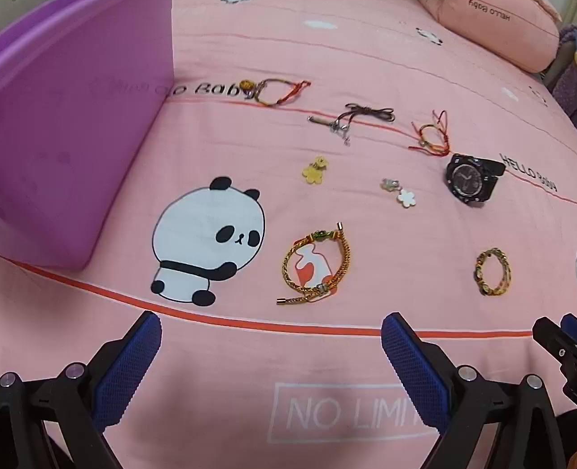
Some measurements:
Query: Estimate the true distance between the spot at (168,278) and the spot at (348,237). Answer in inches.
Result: Just about 6.0 in.
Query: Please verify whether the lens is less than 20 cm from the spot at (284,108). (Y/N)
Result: N
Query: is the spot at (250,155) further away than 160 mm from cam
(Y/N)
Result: Y
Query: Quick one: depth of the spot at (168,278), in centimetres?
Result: The camera is 19.9 cm from the spot at (168,278).
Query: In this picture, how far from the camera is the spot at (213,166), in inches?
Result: About 10.0 in.
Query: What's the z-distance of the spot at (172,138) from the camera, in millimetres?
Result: Close to 270 mm.
